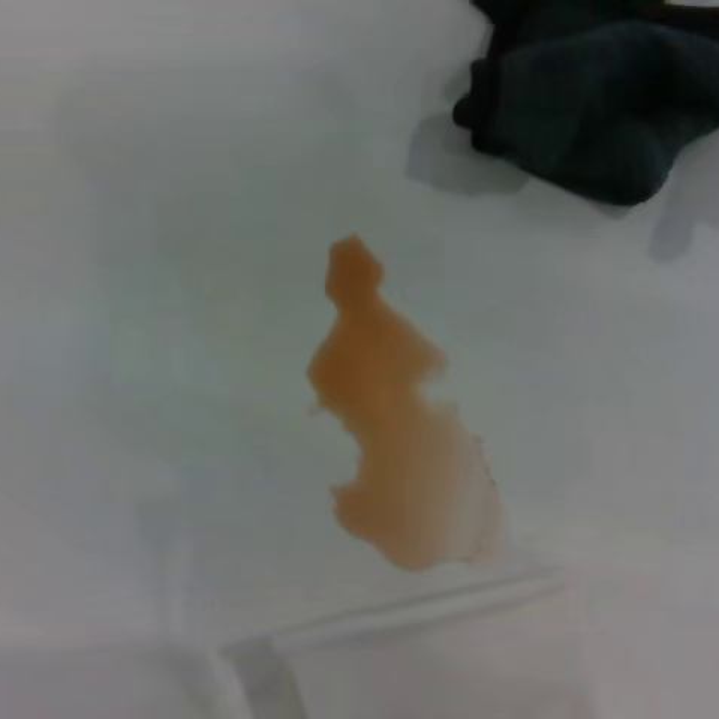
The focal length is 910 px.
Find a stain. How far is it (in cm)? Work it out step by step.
Location: (421, 501)
Opposite edges: (329, 267), (439, 562)
Span in pixels = √((439 - 329)² + (562 - 267)²) = 315 px
True span ≈ 10.1 cm
Depth = focal length · true span / span in pixels = 910 · 10.1 / 315 = 29.2 cm
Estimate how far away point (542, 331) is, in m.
0.298
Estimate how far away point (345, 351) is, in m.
0.290
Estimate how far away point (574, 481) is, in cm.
27.7
